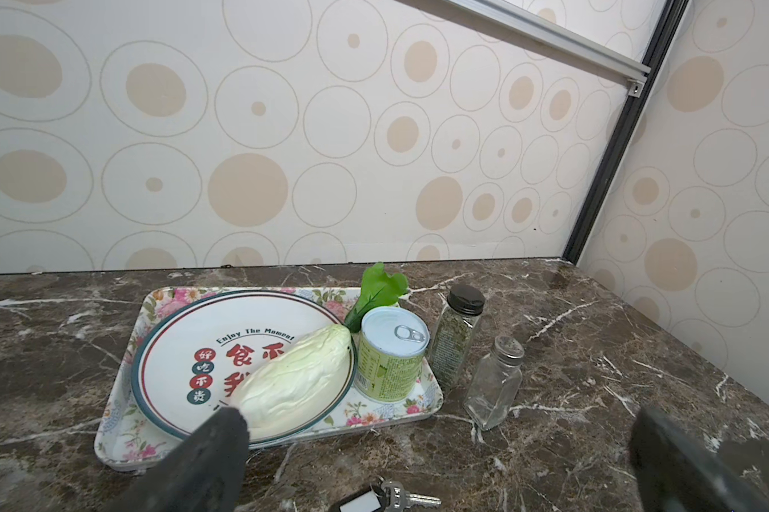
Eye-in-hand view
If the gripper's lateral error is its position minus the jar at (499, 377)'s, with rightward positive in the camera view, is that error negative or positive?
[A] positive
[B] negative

B

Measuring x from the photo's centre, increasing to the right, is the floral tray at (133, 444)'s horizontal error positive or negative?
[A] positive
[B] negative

B

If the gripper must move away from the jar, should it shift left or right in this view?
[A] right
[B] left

B

